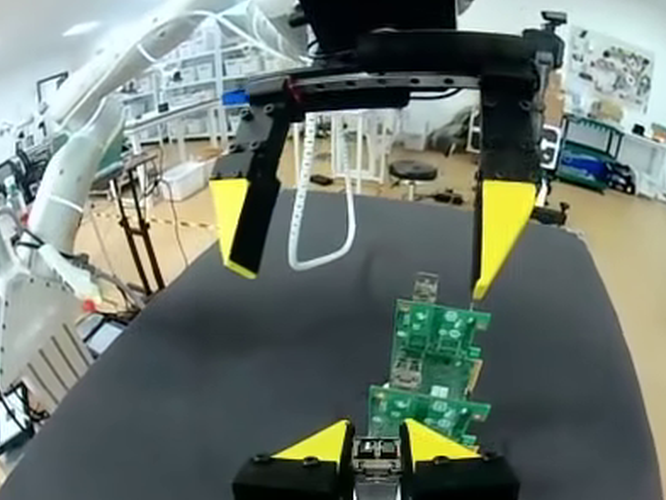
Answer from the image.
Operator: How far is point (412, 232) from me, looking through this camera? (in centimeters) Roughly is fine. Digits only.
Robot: 64
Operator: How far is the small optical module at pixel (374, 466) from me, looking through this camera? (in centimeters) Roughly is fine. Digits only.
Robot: 11
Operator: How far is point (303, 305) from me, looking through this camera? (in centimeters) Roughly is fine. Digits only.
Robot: 47
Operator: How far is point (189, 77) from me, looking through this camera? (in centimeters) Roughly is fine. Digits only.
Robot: 460
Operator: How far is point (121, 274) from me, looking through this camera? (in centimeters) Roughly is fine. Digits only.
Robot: 204
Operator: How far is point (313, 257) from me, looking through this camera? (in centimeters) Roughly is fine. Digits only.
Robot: 57
